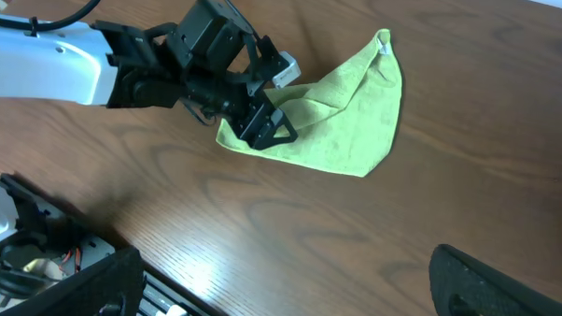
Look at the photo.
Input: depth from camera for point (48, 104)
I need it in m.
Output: 0.635 metres
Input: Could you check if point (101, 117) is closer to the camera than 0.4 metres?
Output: no
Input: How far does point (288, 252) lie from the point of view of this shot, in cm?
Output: 47.5 centimetres
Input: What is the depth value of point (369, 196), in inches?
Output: 19.1 inches
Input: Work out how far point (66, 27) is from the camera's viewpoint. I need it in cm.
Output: 26.6 centimetres
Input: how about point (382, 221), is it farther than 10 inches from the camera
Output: yes
